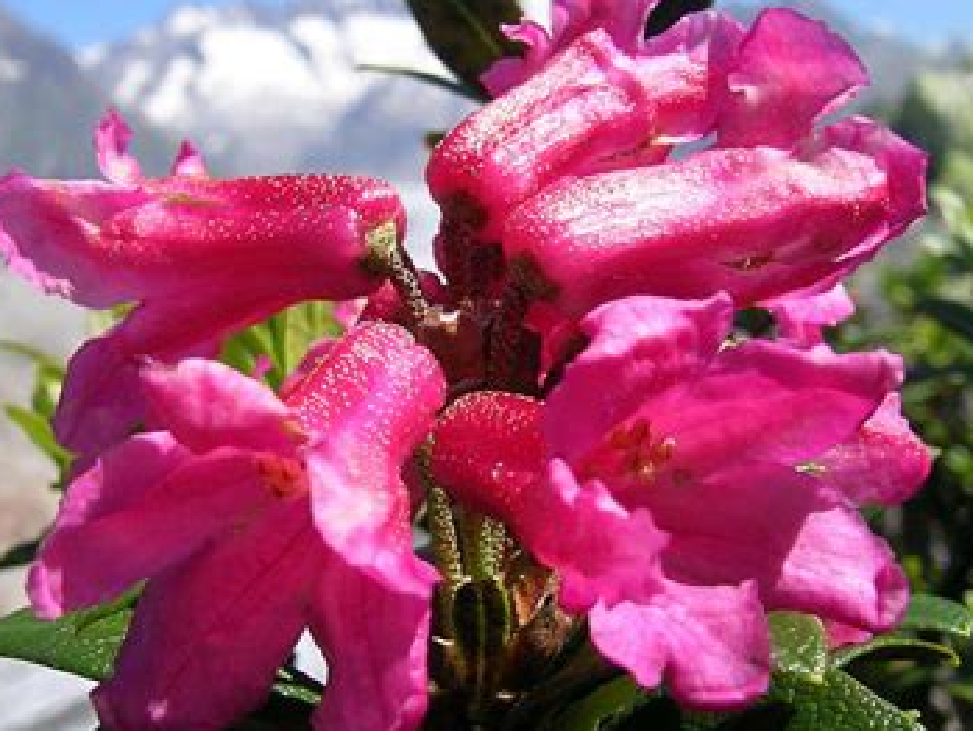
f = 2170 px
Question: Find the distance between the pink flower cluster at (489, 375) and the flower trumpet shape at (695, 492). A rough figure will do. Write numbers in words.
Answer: One centimetre

